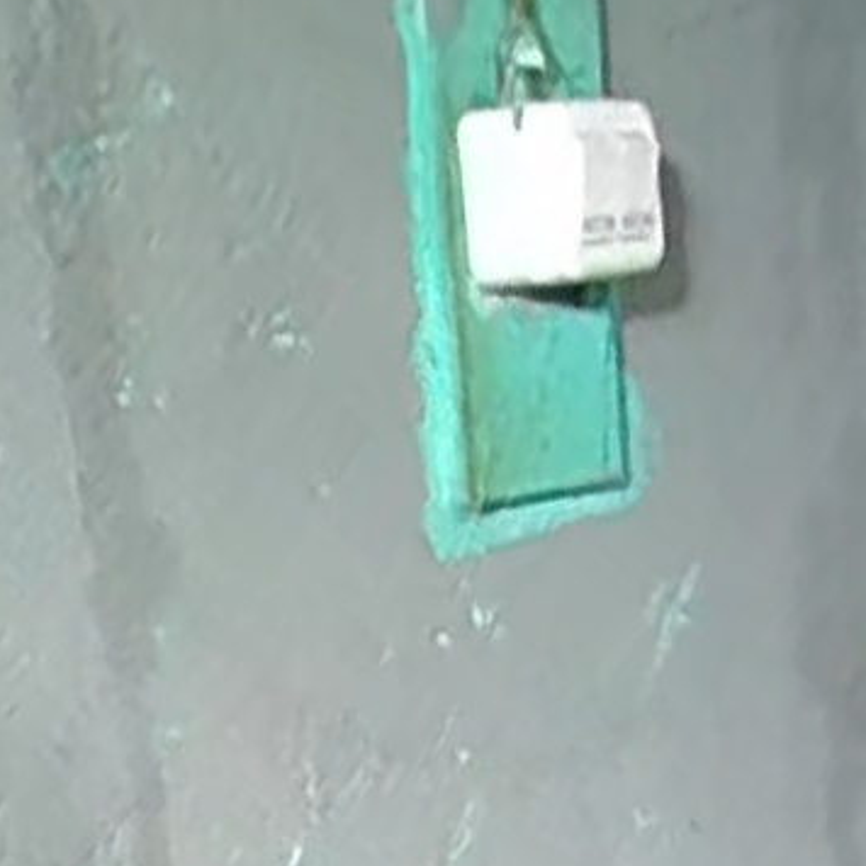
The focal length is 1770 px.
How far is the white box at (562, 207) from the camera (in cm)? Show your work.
Edge pixels: (460, 192), (661, 192)
Real size ≈ 6.8 cm
Size in pixels = 661 − 460 = 201 px
Distance from the camera = focal length × real size / size in pixels = 1770 × 6.8 / 201 = 59.9 cm
